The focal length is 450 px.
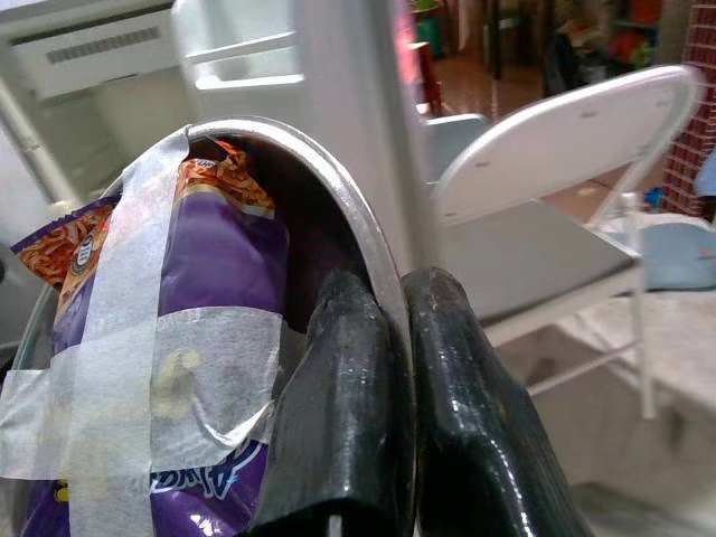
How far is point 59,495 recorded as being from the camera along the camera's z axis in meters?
0.109

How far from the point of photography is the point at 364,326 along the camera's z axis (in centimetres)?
7.1

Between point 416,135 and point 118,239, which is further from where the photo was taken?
point 416,135

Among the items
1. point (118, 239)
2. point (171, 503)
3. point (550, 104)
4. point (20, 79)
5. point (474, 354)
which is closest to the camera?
point (474, 354)

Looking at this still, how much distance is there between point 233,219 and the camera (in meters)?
0.114

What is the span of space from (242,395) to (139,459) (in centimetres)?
2.7

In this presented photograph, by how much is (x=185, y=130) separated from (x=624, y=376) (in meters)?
1.141

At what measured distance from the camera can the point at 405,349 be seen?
0.241 ft

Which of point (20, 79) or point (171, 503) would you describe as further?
point (20, 79)

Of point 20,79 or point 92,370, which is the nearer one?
point 92,370

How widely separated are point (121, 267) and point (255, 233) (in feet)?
0.127

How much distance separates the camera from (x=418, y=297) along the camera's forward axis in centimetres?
8.1

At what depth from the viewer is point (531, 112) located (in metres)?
0.495

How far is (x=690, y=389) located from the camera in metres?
0.957

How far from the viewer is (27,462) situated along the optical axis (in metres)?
0.123

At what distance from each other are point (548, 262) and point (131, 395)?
0.809 meters

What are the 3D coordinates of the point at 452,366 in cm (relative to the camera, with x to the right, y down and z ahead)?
(1.3, 1.4, 6.3)

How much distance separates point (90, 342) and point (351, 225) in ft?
0.254

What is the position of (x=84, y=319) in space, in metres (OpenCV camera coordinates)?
(-0.074, 0.015, 0.122)

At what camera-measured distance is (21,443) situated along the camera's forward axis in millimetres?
129

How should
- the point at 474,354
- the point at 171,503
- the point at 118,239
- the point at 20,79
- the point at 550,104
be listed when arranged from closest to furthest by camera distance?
the point at 474,354, the point at 171,503, the point at 118,239, the point at 550,104, the point at 20,79

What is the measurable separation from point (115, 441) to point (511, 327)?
2.271 feet

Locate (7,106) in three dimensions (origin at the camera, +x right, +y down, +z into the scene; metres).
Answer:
(-0.608, -0.272, 0.780)
